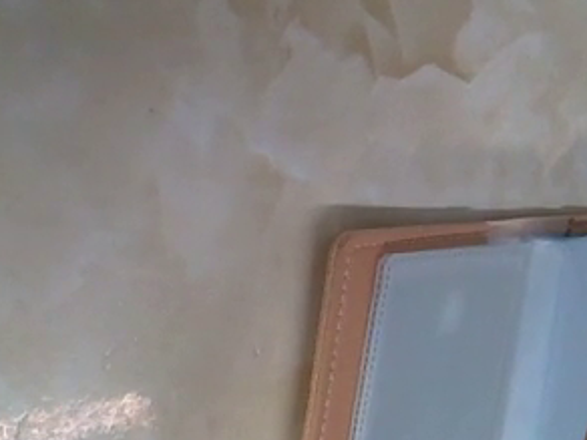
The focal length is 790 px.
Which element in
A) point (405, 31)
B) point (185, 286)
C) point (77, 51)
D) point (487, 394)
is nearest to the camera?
point (77, 51)

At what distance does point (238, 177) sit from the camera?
0.158 m

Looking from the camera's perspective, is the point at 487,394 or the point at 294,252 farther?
the point at 487,394

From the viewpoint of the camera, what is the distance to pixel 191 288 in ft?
0.513

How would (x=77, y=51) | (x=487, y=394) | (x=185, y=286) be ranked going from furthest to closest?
1. (x=487, y=394)
2. (x=185, y=286)
3. (x=77, y=51)

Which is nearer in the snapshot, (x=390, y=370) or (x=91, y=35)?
(x=91, y=35)

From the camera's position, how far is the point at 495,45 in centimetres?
20.8

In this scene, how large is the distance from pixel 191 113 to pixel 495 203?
10.5cm

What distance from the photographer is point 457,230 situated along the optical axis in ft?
0.666

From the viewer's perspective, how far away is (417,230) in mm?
193

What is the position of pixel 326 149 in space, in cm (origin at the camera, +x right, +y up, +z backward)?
(0.7, 1.5, -17.4)

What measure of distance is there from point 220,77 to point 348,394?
7.8 centimetres

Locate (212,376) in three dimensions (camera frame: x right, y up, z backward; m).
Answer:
(-0.017, -0.032, -0.165)

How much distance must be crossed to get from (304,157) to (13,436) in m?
0.080

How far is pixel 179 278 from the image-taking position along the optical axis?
0.154 meters

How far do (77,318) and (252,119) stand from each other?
5.2cm

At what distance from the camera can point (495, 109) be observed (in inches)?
8.39

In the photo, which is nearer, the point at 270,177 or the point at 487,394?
the point at 270,177

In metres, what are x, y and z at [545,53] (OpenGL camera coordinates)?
(0.068, 0.046, -0.224)

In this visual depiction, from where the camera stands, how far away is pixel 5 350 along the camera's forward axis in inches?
5.16

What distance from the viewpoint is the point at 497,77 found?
0.692 ft

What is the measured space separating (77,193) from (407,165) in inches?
3.44

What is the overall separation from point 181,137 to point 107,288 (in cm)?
3.1
